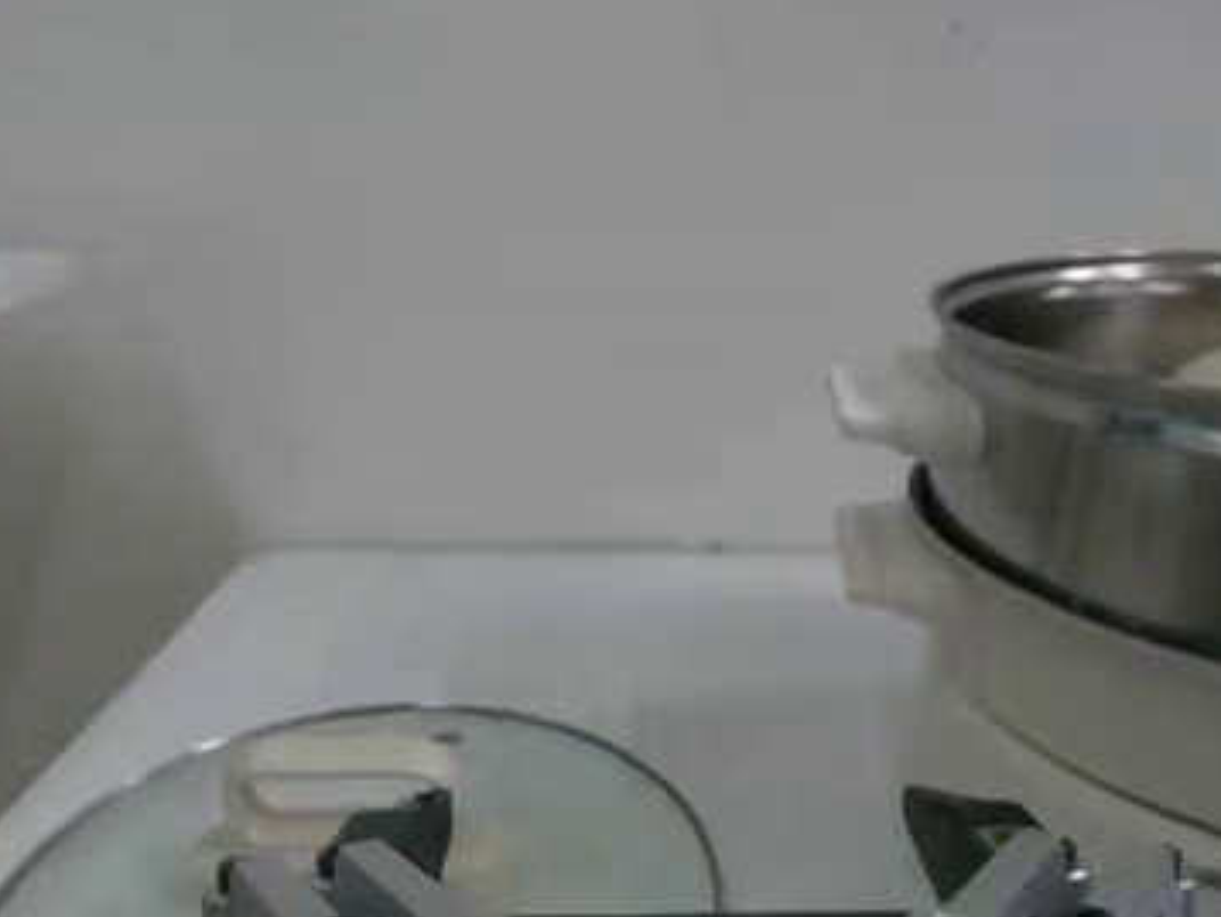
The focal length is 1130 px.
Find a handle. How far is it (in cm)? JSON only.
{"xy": [904, 408], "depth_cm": 37.2}
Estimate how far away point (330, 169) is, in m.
0.684
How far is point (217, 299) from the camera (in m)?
0.718
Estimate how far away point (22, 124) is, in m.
0.684
